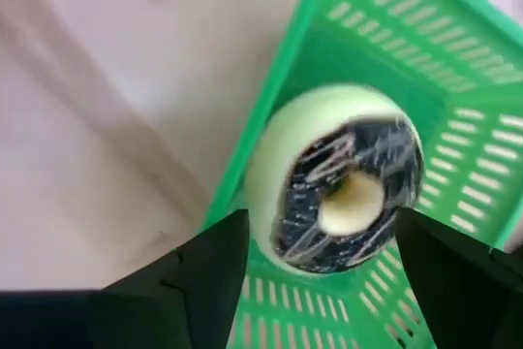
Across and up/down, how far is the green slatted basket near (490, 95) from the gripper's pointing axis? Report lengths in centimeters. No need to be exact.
Right 7cm, up 4cm
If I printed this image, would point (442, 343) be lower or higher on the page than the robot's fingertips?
Lower
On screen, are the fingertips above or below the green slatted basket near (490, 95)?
Below
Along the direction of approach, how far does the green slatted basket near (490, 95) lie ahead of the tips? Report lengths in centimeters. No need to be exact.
Around 5cm
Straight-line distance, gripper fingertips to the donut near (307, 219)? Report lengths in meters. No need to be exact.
Around 0.01m
